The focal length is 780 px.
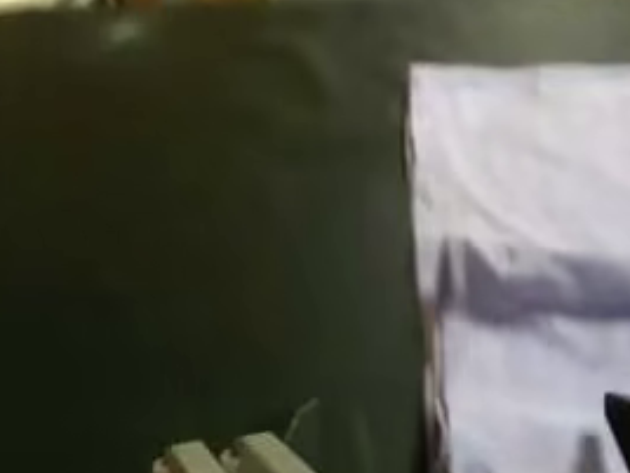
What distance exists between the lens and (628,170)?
14.50 inches

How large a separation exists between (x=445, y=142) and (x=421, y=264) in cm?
9.7

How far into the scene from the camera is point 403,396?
0.28 meters

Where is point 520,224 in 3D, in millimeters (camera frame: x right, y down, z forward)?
(93, -5, 339)

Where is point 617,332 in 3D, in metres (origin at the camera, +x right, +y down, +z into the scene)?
(0.118, 0.038, 0.287)

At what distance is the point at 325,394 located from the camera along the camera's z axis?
0.926 ft

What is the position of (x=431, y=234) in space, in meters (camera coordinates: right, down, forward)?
(0.053, -0.001, 0.342)

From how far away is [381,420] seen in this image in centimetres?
27.0

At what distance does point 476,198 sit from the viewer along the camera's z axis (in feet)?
1.17

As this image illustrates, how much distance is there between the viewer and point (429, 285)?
1.040 ft

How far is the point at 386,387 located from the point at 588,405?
7.3 cm

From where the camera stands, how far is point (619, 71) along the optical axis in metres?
0.45

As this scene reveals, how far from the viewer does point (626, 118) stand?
0.41m

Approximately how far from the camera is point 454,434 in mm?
258
